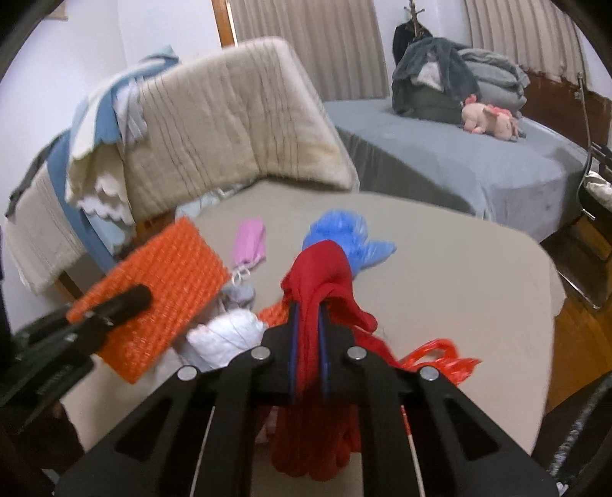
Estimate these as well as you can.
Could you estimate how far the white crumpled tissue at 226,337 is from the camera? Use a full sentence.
The z-distance from the camera to the white crumpled tissue at 226,337 is 14.8 cm.
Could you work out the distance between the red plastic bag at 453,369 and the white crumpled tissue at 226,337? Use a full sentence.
The direct distance between the red plastic bag at 453,369 and the white crumpled tissue at 226,337 works out to 16.3 cm.
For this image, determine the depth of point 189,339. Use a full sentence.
Point 189,339 appears at a camera distance of 15.1 cm.
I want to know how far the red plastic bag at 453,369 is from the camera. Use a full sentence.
The distance from the camera to the red plastic bag at 453,369 is 12.6 cm.
